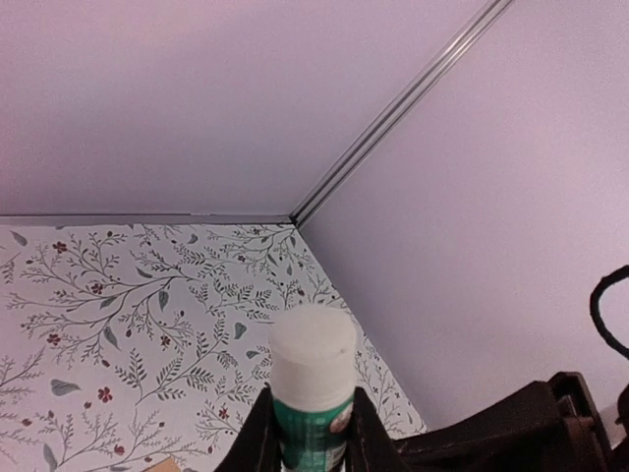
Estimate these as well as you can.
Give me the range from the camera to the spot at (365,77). The depth is 21.2 inches.
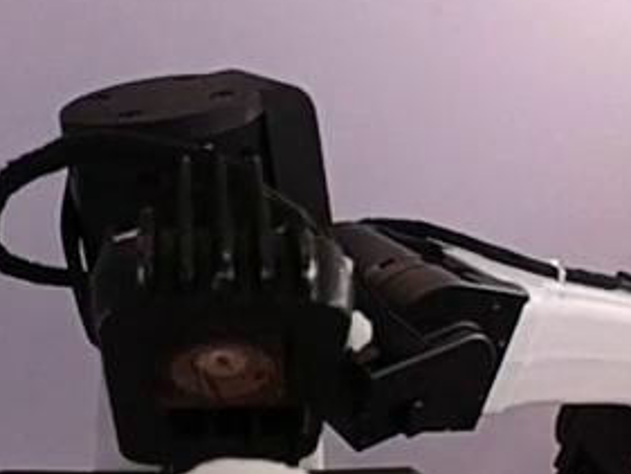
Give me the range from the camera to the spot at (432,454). The depth is 27.4 inches.
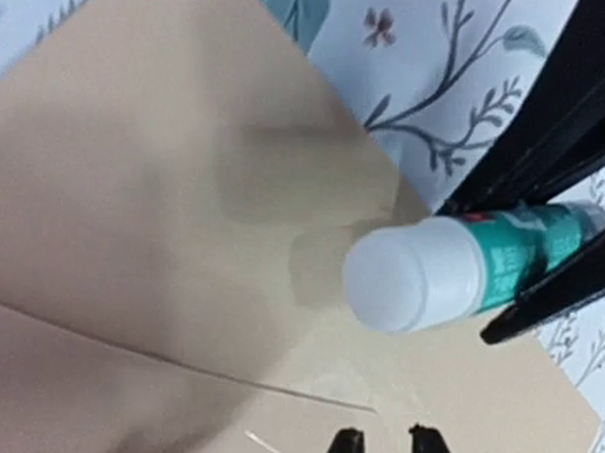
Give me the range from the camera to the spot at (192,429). The depth is 4.4 inches.
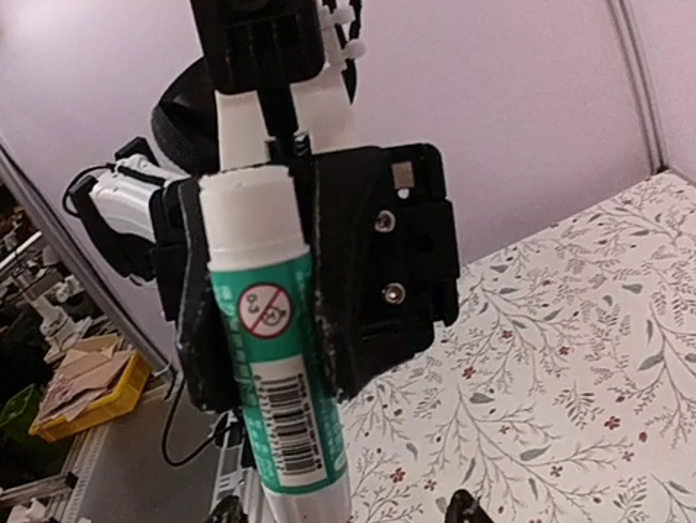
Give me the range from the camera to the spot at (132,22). The depth is 25.2 inches.
